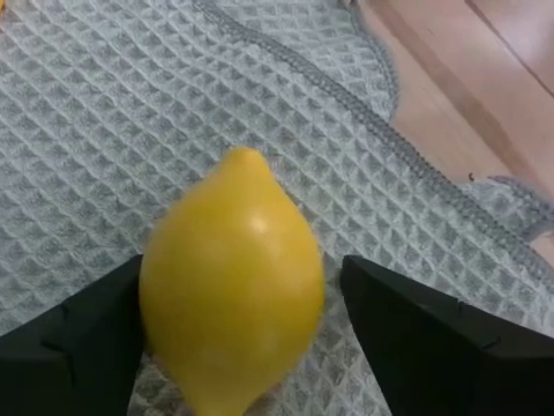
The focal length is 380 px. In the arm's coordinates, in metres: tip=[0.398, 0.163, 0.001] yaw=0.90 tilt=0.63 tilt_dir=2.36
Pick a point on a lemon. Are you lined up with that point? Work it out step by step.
Lemon: at (232, 277)
Where the gripper would land if lowered straight down: (258, 271)
Offset right in the image ~ -0.011 m
Offset up in the image ~ -0.005 m
Image right, in the arm's axes = (cos(yaw), sin(yaw)) = (cos(0.90), sin(0.90)) = (0.622, 0.783)
Image up, in the arm's axes = (-sin(yaw), cos(yaw)) = (-0.783, 0.622)
Move = offset right * image right + offset up * image up = -0.011 * (0.622, 0.783) + (-0.005) * (-0.783, 0.622) = (-0.003, -0.012) m
Goal = tip + move = (0.398, 0.163) + (-0.003, -0.012) = (0.395, 0.151) m
Length of the move = sqrt((-0.003)**2 + (-0.012)**2) = 0.012 m
Lined up (within 0.02 m)? 0.012 < 0.02, so yes
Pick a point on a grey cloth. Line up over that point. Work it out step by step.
Grey cloth: at (29, 208)
Where the gripper would land if lowered straight down: (258, 271)
Offset right in the image ~ -0.066 m
Offset up in the image ~ 0.016 m
Image right, in the arm's axes = (cos(yaw), sin(yaw)) = (cos(0.90), sin(0.90)) = (0.622, 0.783)
Image up, in the arm's axes = (-sin(yaw), cos(yaw)) = (-0.783, 0.622)
Move = offset right * image right + offset up * image up = -0.066 * (0.622, 0.783) + 0.016 * (-0.783, 0.622) = (-0.054, -0.042) m
Goal = tip + move = (0.398, 0.163) + (-0.054, -0.042) = (0.344, 0.121) m
Length of the move = sqrt((-0.054)**2 + (-0.042)**2) = 0.068 m
Lined up before the move (within 0.02 m)? 0.068 >= 0.02, so no
